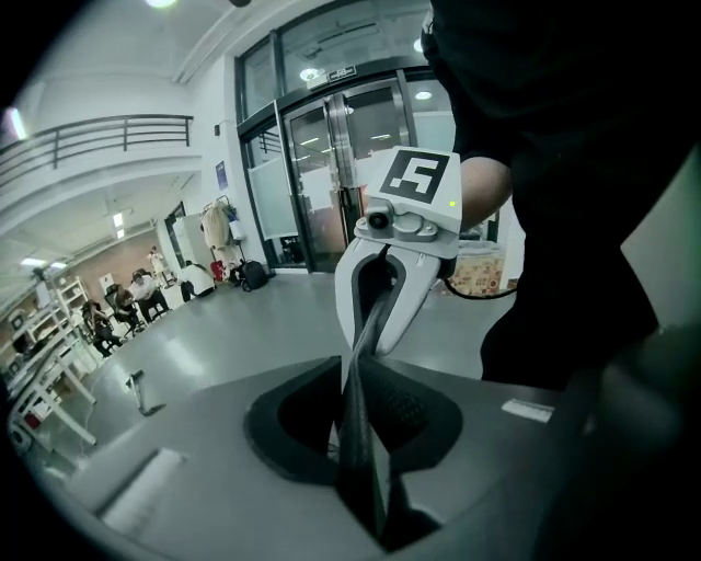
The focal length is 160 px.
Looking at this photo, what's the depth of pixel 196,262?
9.4 feet
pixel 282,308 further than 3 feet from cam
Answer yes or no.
yes
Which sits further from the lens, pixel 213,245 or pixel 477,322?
pixel 213,245
